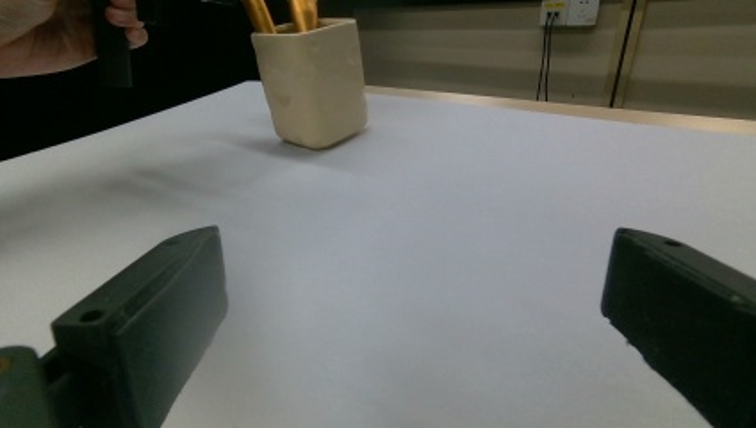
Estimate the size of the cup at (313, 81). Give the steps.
Physical size ≈ 10.2 cm
Edges: (303, 32), (328, 145)
Size in the image = sqrt((328 - 303)^2 + (145 - 32)^2) = 116 px
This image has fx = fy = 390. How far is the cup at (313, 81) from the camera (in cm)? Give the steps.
Distance = focal length * physical size / size in the image = 390 * 10.2 / 116 = 34.3 cm
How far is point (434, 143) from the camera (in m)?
0.37
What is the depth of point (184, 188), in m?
0.35
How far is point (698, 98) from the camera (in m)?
1.19
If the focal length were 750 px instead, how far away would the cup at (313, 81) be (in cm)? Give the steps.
Distance = focal length * physical size / size in the image = 750 * 10.2 / 116 = 65.9 cm
